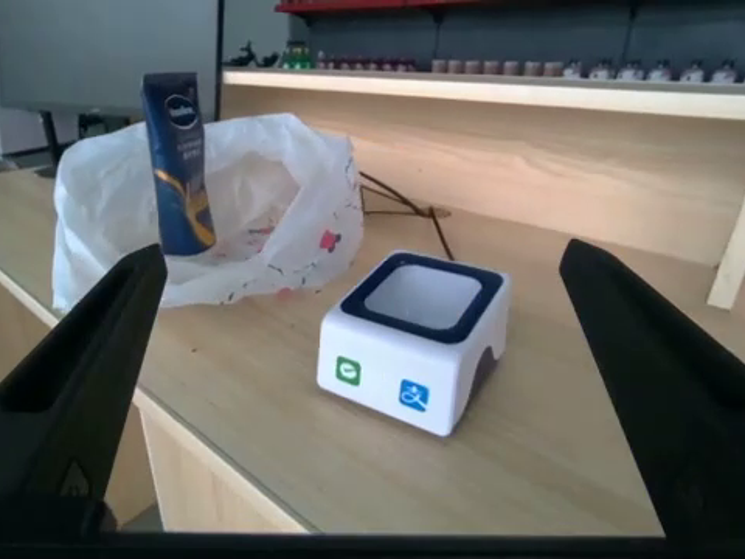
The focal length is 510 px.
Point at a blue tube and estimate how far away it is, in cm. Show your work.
Pixel: (174, 126)
Edges: (168, 74), (190, 254)
Span in pixels = √((190 − 168)² + (254 − 74)²) = 181 px
Actual span ≈ 17.2 cm
Depth = focal length × actual span ÷ span in pixels = 510 × 17.2 ÷ 181 = 48.5 cm
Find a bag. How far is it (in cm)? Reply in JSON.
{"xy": [281, 184], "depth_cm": 65.9}
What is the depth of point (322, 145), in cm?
56.7
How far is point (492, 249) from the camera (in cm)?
56.9
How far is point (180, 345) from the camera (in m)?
0.413
